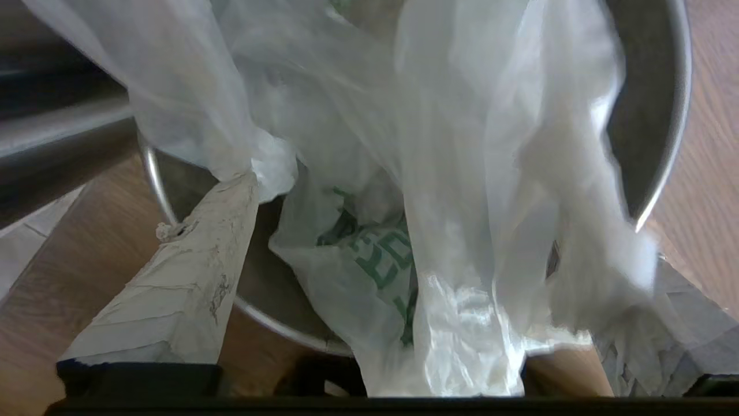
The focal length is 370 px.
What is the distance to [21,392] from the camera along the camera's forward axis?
66.3 cm

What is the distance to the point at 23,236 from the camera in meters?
0.51

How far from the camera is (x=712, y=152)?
458mm

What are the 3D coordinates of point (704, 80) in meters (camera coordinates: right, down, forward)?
(0.379, -0.147, 0.419)

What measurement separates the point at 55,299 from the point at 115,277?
0.376 feet

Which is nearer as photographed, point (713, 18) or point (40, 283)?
point (713, 18)

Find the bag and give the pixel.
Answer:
[461, 174]

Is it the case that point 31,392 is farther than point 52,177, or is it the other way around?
point 31,392

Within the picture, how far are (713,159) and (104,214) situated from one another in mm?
792

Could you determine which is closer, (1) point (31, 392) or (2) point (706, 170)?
(2) point (706, 170)

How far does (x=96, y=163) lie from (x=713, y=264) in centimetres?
77.9

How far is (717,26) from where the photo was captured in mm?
394

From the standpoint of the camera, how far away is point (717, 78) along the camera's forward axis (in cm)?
41.8

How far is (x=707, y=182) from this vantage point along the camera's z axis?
1.568ft

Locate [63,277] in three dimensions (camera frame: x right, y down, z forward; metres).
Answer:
(-0.455, 0.100, 0.544)

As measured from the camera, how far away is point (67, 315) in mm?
580

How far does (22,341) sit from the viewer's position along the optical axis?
1.985 ft

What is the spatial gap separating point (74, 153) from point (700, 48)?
0.61m
